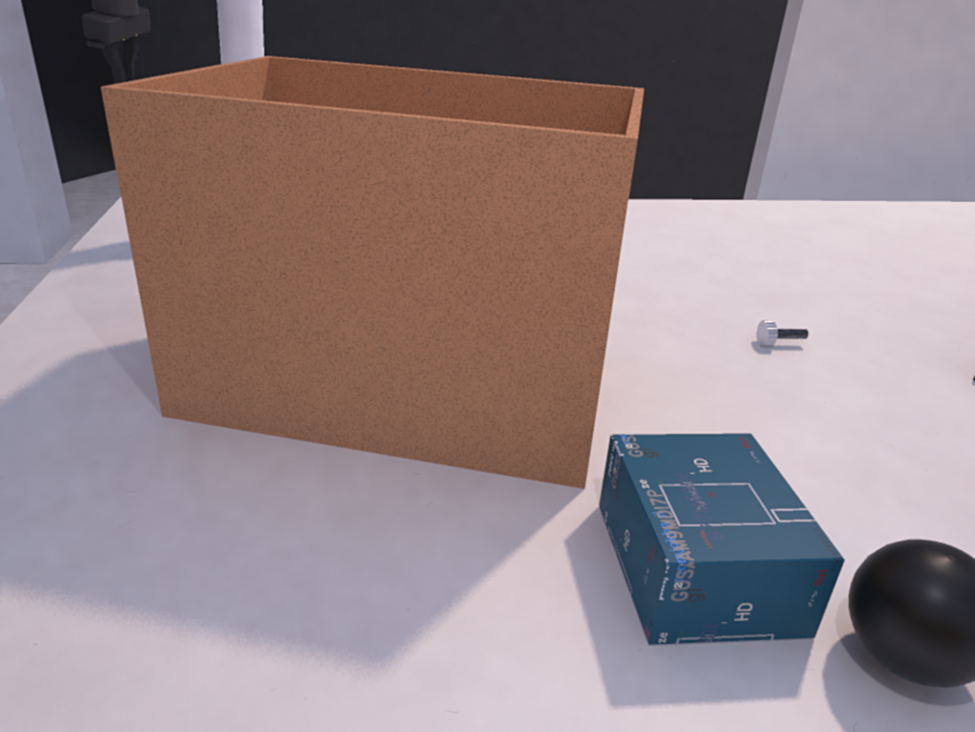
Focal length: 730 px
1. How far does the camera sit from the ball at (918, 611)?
32.0 cm.
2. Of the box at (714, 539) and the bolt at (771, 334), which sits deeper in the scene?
The bolt.
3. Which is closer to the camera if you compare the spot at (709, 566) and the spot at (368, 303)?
The spot at (709, 566).
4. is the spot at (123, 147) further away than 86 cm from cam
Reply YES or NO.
NO.
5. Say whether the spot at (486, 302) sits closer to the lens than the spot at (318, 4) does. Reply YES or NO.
YES.
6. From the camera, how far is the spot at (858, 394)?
60.1 cm.
